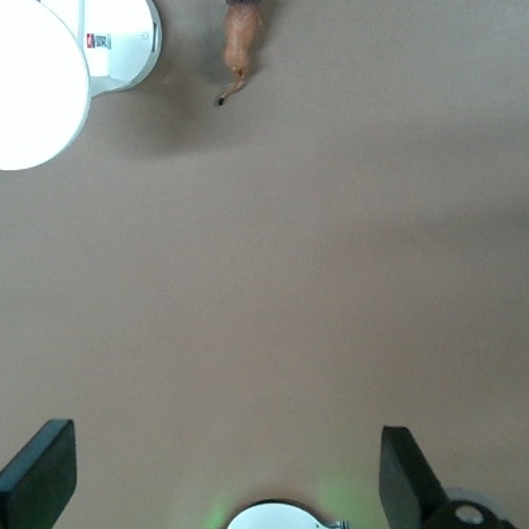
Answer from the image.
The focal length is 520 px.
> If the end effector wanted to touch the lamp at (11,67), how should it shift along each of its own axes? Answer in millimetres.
Left 158 mm, up 175 mm, forward 199 mm
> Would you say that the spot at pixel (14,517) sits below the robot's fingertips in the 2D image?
Yes
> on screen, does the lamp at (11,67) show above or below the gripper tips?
Above
